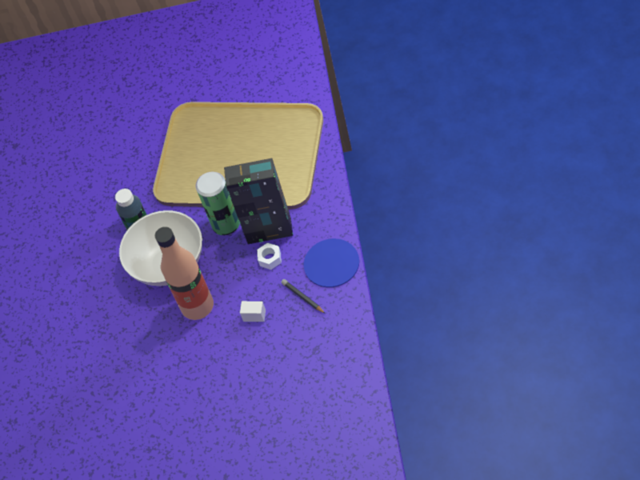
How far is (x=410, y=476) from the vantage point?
264.3 cm

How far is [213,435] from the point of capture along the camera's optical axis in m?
2.09

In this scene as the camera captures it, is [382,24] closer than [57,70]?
No

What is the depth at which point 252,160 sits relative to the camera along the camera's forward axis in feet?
7.81

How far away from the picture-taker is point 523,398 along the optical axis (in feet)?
8.86

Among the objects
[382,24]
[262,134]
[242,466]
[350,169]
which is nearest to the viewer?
[242,466]

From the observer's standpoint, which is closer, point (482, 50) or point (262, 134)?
point (262, 134)

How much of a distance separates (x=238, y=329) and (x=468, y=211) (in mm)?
957

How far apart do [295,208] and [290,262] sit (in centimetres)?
11.4

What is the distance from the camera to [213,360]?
2163mm

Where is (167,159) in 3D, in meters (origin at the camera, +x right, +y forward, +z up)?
(-0.292, 2.413, 0.154)

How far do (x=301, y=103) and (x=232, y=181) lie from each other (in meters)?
0.35

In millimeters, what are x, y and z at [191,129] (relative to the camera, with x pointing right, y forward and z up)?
(-249, 2445, 215)

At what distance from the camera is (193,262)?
2.10 metres

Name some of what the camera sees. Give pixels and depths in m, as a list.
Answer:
- bowl [146,249]: 2.295 m
- tray [237,142]: 2.410 m

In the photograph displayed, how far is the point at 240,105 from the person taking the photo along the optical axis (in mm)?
2450

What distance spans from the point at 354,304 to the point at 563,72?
48.98 inches

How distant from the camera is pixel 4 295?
7.559 feet
